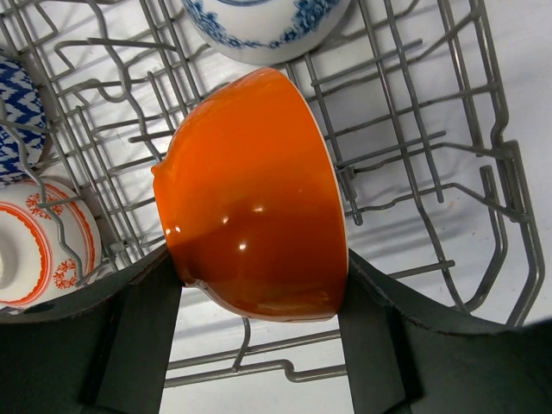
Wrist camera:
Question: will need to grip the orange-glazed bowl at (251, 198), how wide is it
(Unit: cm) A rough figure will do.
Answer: 6 centimeters

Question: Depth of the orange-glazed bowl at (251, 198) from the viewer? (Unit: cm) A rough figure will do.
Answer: 11 centimeters

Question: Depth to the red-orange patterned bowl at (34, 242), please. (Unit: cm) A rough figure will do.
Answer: 25 centimeters

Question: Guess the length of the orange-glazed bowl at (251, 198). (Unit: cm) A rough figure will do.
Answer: 9 centimeters

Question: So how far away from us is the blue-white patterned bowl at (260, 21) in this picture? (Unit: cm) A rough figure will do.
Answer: 19 centimeters

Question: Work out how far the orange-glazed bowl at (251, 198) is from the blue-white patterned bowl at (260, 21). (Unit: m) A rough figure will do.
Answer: 0.13 meters

